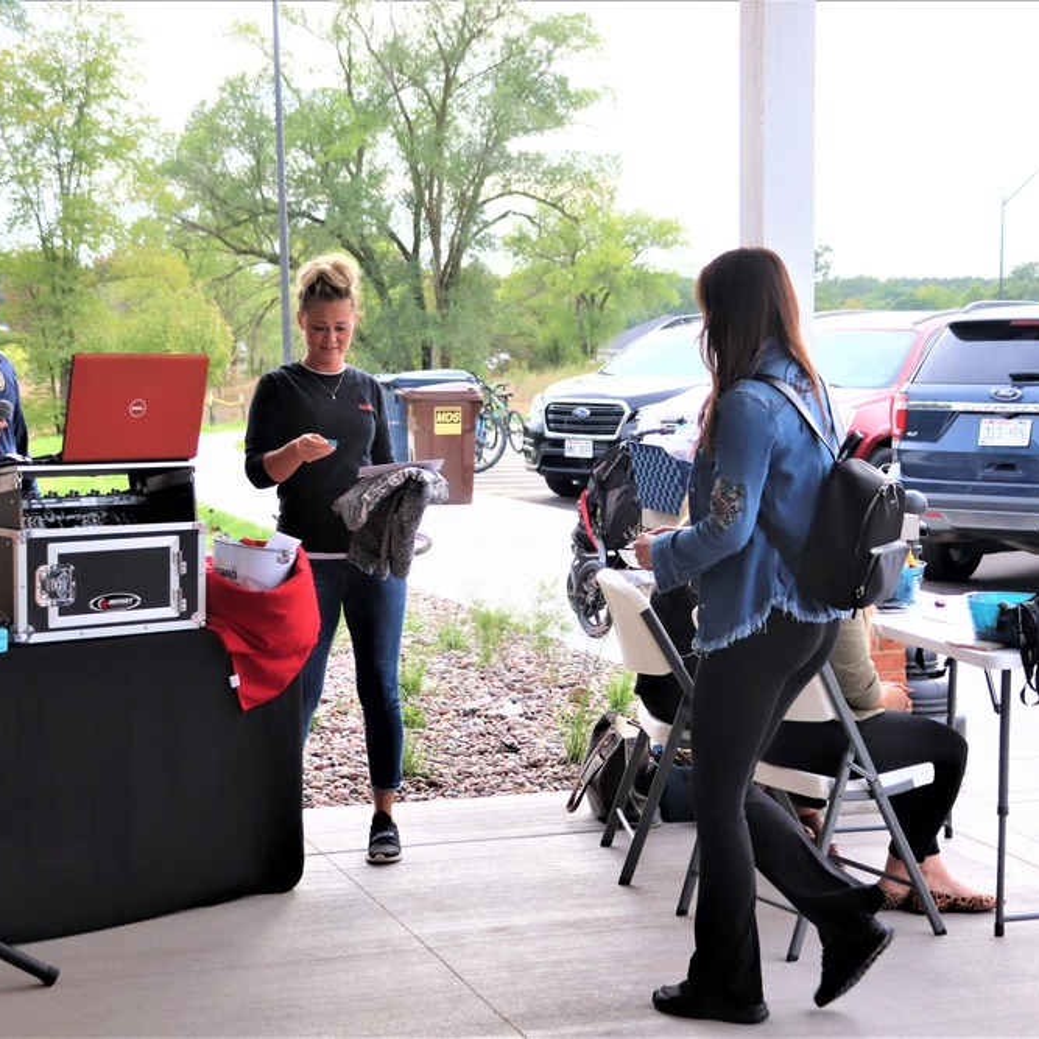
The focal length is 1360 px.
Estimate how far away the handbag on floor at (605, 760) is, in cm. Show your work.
Edges: (634, 719), (600, 822)
Actual size ≈ 31.5 cm
Apparent size = √((634 - 600)² + (822 - 719)²) = 108 px
Distance = focal length × actual size / apparent size = 1360 × 31.5 / 108 = 396.7 cm
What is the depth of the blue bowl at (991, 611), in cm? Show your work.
Edges: (965, 594), (1035, 594)
Actual size ≈ 15.9 cm
Apparent size = 1035 - 965 = 70 px
Distance = focal length × actual size / apparent size = 1360 × 15.9 / 70 = 308.9 cm
